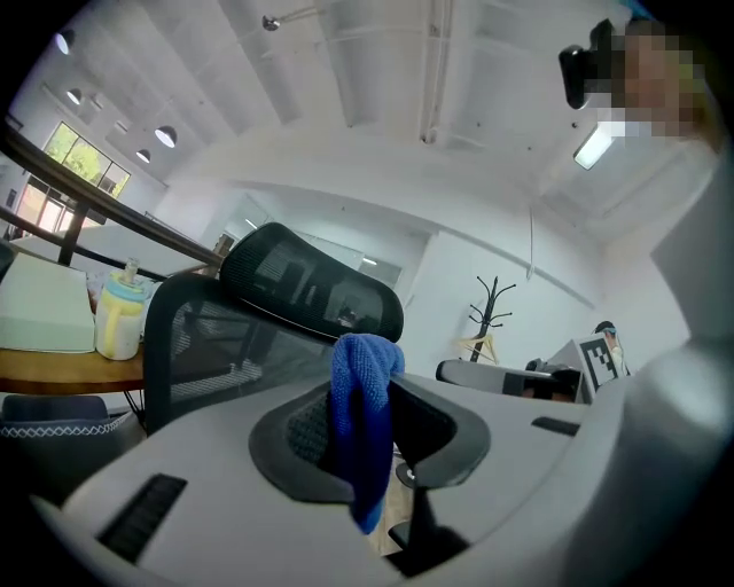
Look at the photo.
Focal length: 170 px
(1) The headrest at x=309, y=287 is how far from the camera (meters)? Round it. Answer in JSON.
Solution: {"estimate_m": 0.32}
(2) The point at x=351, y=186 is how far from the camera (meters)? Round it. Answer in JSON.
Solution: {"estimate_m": 1.77}
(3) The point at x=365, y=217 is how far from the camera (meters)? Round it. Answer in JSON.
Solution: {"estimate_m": 3.61}
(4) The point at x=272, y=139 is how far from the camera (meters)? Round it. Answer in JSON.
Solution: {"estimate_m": 2.28}
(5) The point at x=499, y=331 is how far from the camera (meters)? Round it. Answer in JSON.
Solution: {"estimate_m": 1.30}
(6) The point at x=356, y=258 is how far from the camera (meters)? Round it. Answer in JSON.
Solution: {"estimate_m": 3.70}
